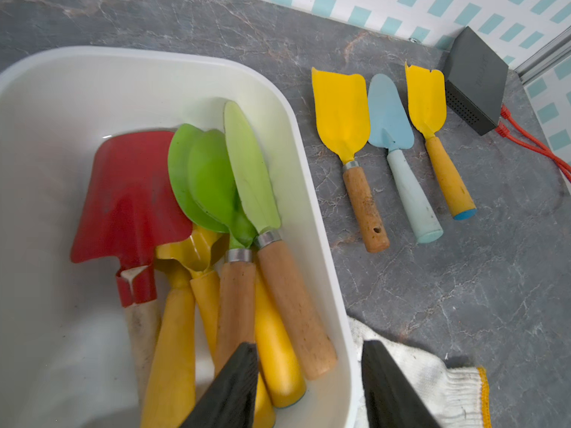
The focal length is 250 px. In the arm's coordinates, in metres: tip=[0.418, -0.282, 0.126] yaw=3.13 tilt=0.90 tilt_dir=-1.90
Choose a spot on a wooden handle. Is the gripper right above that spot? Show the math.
Wooden handle: at (376, 239)
Going straight down, the gripper lands at: (261, 341)
Error right in the image ≈ 0.096 m
Error up in the image ≈ 0.073 m
Image right, in the arm's axes = (cos(yaw), sin(yaw)) = (cos(3.13), sin(3.13)) = (-1.000, 0.012)
Image up, in the arm's axes = (-sin(yaw), cos(yaw)) = (-0.012, -1.000)
Move = error right · image right + error up · image up = 0.096 · (-1.000, 0.012) + 0.073 · (-0.012, -1.000) = (-0.097, -0.072) m
Target = tip + move = (0.418, -0.282) + (-0.097, -0.072) = (0.321, -0.354) m
Length of the move = √((-0.097)² + (-0.072)²) = 0.121 m
Lined up (within 0.02 m)? 0.121 ≥ 0.02, so no
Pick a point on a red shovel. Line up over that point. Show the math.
Red shovel: at (133, 218)
Going straight down, the gripper lands at: (261, 341)
Error right in the image ≈ -0.086 m
Error up in the image ≈ 0.067 m
Image right, in the arm's axes = (cos(yaw), sin(yaw)) = (cos(3.13), sin(3.13)) = (-1.000, 0.012)
Image up, in the arm's axes = (-sin(yaw), cos(yaw)) = (-0.012, -1.000)
Move = error right · image right + error up · image up = -0.086 · (-1.000, 0.012) + 0.067 · (-0.012, -1.000) = (0.085, -0.068) m
Target = tip + move = (0.418, -0.282) + (0.085, -0.068) = (0.503, -0.350) m
Length of the move = √(0.085² + (-0.068)²) = 0.109 m
Already lined up (within 0.02 m)? 0.109 ≥ 0.02, so no
